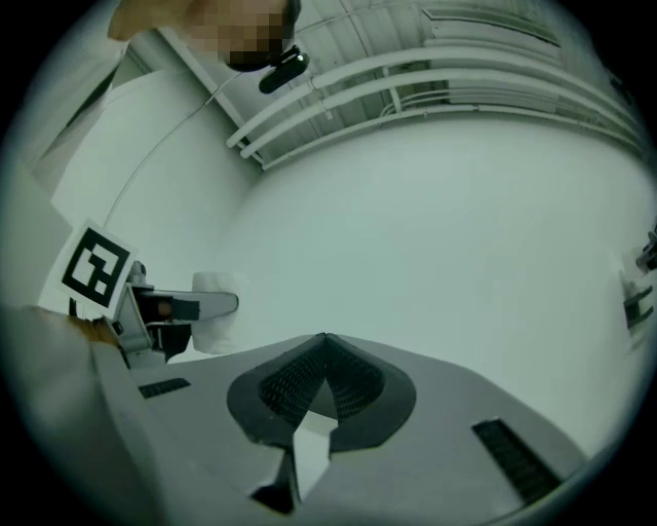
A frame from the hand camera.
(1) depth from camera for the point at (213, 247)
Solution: 102.2 cm.
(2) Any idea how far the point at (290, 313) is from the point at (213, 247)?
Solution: 97.9 cm.
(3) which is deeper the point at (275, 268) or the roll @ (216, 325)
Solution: The point at (275, 268).
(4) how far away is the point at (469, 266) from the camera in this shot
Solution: 33.6 cm.
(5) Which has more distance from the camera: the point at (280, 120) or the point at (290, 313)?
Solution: The point at (280, 120).
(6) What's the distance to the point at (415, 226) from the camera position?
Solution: 46.5 cm.
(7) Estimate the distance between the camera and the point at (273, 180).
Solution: 117.0 cm.
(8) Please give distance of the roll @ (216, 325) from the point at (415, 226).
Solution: 54.9 cm.
